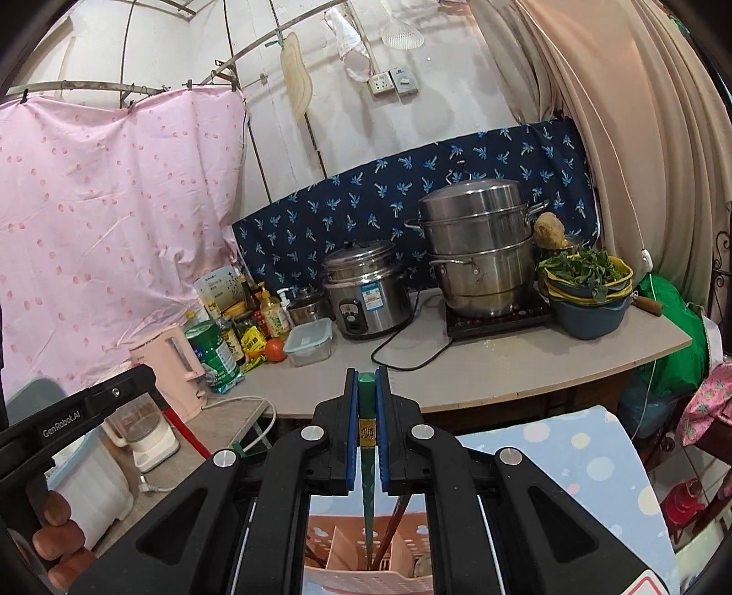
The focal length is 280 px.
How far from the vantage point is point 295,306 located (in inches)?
41.35

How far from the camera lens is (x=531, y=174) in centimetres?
78.2

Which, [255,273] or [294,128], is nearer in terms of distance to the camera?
[294,128]

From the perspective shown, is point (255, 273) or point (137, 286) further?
point (255, 273)

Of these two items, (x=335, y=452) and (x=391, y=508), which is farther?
(x=391, y=508)

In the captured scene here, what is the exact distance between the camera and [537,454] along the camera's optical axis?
0.347 metres

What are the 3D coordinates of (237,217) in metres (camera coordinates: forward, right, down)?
(1.175, -0.609, -0.418)

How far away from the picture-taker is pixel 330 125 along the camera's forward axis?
0.981 meters

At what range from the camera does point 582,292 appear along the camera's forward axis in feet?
1.497

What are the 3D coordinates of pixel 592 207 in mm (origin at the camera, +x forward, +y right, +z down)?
(672, 741, -329)

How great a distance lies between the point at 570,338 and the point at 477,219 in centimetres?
35.4

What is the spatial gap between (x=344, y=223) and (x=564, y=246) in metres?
0.758

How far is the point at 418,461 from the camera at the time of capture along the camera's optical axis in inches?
2.73

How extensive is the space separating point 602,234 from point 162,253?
5.007ft

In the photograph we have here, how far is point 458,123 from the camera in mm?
881

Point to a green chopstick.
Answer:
(367, 481)

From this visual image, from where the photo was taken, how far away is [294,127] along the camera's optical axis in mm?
1008

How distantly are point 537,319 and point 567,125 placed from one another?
0.727 metres
